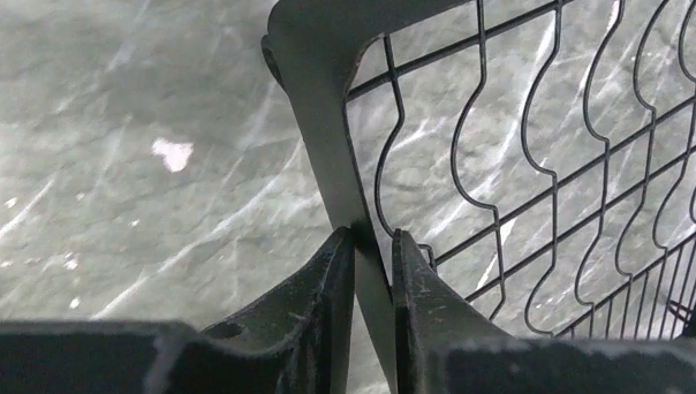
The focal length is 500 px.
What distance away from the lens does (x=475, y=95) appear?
0.21 m

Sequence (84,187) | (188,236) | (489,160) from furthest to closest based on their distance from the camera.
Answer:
(489,160) > (188,236) > (84,187)

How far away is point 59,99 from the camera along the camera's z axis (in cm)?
14.3

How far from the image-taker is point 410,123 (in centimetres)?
20.1

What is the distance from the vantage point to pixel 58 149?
0.491ft

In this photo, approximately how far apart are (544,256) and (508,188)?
73mm

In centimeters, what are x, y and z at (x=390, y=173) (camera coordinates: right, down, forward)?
(1.8, -1.0, 21.0)

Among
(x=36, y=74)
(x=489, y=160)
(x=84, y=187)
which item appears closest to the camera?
(x=36, y=74)

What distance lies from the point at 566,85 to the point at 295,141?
0.14 m

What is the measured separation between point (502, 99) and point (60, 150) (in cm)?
17.0

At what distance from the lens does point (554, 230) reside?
0.942 ft

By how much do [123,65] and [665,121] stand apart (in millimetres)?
297

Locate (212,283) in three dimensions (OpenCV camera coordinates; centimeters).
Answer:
(-5.1, 3.3, 19.8)

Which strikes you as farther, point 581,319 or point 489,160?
point 581,319

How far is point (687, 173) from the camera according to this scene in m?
0.33

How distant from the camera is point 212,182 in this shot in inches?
6.93

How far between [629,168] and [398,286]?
0.26m

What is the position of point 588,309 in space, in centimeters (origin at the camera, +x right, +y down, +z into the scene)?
(18.3, 8.5, 36.4)

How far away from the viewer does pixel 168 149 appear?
0.16m

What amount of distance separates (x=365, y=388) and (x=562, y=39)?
20.8 centimetres

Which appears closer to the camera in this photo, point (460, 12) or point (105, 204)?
point (105, 204)

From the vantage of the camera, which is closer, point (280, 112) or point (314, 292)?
point (314, 292)

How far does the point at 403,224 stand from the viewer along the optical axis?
0.750ft
